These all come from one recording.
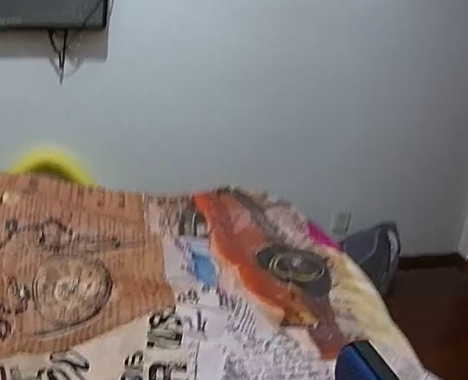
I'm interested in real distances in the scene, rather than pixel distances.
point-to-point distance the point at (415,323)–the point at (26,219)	1.60 m
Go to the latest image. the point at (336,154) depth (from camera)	1.84 m
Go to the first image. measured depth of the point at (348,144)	1.84 m
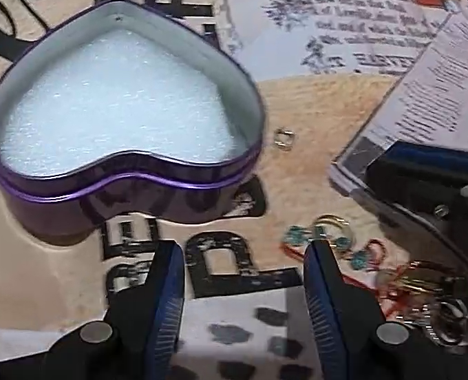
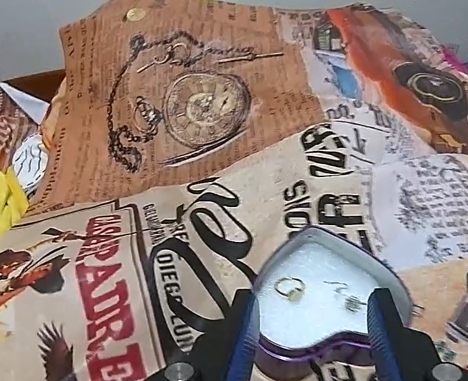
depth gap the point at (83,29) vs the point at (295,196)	0.24 m
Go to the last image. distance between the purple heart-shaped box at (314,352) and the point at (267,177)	0.19 m
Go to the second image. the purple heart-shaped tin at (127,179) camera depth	0.13 m
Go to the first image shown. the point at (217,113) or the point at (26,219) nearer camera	the point at (26,219)
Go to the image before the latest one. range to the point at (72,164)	0.13 m
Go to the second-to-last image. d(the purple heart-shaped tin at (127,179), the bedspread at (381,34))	0.20 m
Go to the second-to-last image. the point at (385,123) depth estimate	0.21 m
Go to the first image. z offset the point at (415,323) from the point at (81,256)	1.01 m
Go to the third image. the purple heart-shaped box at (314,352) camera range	0.19 m
